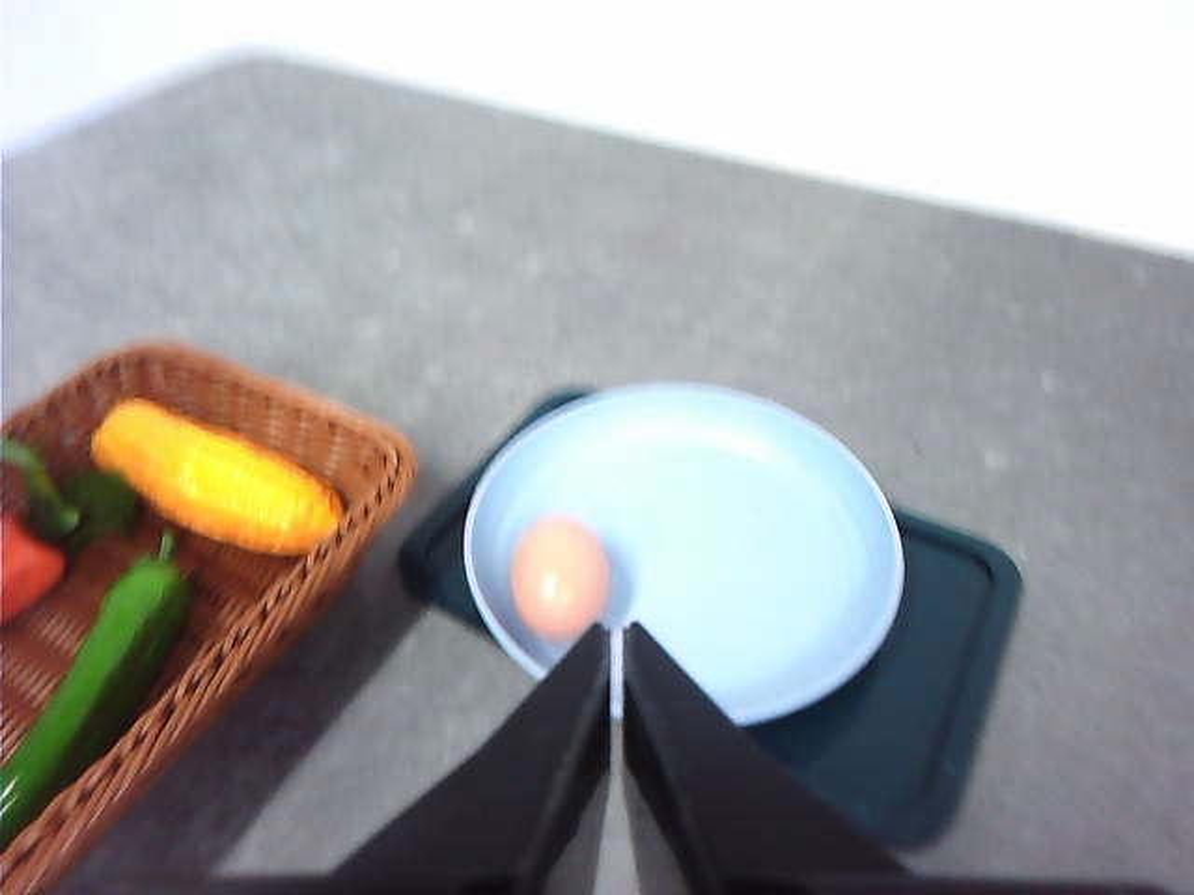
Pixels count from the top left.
> The egg seen at x=562, y=564 width? In inches, please. Return JSON.
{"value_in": 1.6}
> Which object, the egg seen at x=562, y=564 or the plate seen at x=749, y=532, has more distance to the camera? Return JSON.
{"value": "plate"}
